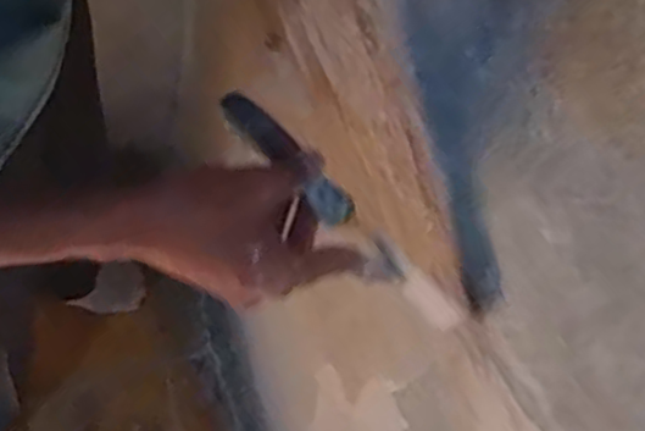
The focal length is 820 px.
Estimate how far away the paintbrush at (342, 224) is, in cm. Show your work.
Edges: (221, 99), (453, 328)
True span across the line of sight ≈ 20.0 cm
Apparent span = √((453 − 221)² + (328 − 99)²) = 326 px
Distance from the camera = focal length × true span / apparent span = 820 × 20.0 / 326 = 50.3 cm
